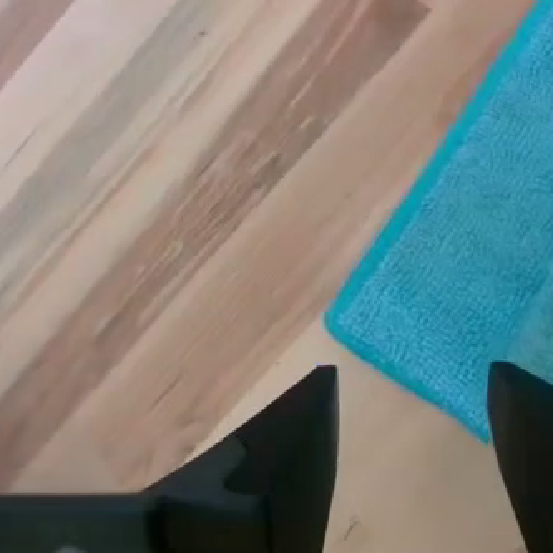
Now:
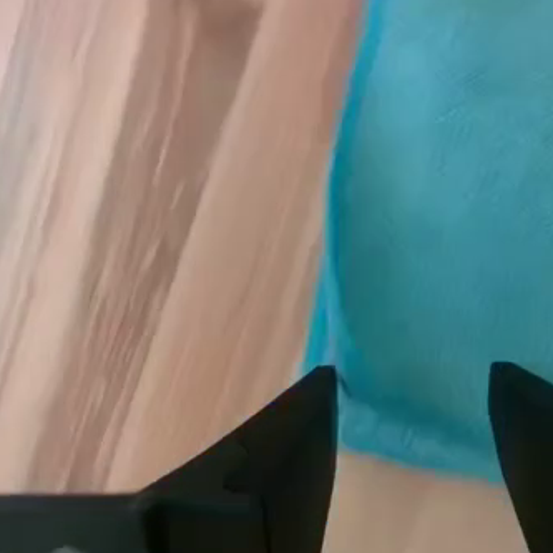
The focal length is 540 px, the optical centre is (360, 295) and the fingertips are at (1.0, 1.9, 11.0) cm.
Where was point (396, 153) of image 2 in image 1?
[488, 159]
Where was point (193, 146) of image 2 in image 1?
[332, 92]
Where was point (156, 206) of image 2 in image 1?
[283, 126]
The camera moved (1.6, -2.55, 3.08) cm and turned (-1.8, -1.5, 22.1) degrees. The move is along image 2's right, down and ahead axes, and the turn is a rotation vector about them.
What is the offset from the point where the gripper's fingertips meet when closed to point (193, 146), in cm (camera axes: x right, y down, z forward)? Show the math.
Match in image 1: (332, 92)
Lens distortion: small
With the camera's turn undone = (332, 92) rotated by (1.8, 1.5, -22.1) degrees = (267, 97)
Parallax in x = 267 - 193 = 74 px
Pixels from centre = 267 - 360 = -93 px
Depth = (focal length * move right - pixels from centre * move ahead) / parallax = (540 * 1.6 - (-93) * 3.08) / 74 = (864 - (-286.44)) / 74 = 1150.44 / 74 = 15.5 cm
Right of the camera = (x - centre x) * depth / focal length = (193 - 360) * 15.5 / 540 = -4.8 cm
Down from the camera = (y - centre y) * depth / focal length = (146 - 295) * 15.5 / 540 = -4.3 cm
From the fingertips = (right, down, depth) - fingertips = (-4.8, -4.3, 15.5) - (1.0, 1.9, 11.0) = (-5.8, -6.2, 4.5) cm
Between the fingers? no
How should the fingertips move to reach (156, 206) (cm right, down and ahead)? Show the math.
Match in image 1: (283, 126)
Lens distortion: small
With the camera's turn undone = (283, 126) rotated by (1.8, 1.5, -22.1) degrees = (235, 148)
Parallax in x = 235 - 156 = 79 px
Pixels from centre = 235 - 360 = -125 px
Depth = (focal length * move right - pixels from centre * move ahead) / parallax = (540 * 1.6 - (-125) * 3.08) / 79 = (864 - (-385)) / 79 = 1249 / 79 = 15.8 cm
Right of the camera = (x - centre x) * depth / focal length = (156 - 360) * 15.8 / 540 = -6.0 cm
Down from the camera = (y - centre y) * depth / focal length = (206 - 295) * 15.8 / 540 = -2.6 cm
From the fingertips = (right, down, depth) - fingertips = (-6.0, -2.6, 15.8) - (1.0, 1.9, 11.0) = (-7.0, -4.5, 4.8) cm
Between the fingers? no
